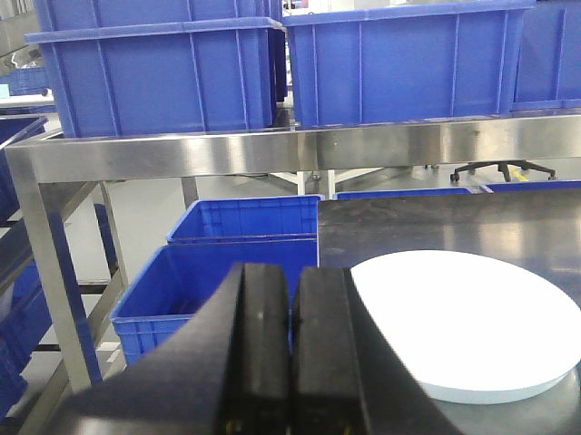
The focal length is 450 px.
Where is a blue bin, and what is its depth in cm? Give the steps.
Pixel: (438, 59)
Edge pixels: (292, 70), (518, 55)
Apparent size = sqrt((518 - 292)^2 + (70 - 55)^2) = 226 px
True size: about 32.2 cm
Distance from the camera = focal length * true size / apparent size = 450 * 32.2 / 226 = 64.1 cm
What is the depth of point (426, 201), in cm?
61.7
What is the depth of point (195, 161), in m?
0.647
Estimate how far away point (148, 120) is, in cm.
68.3
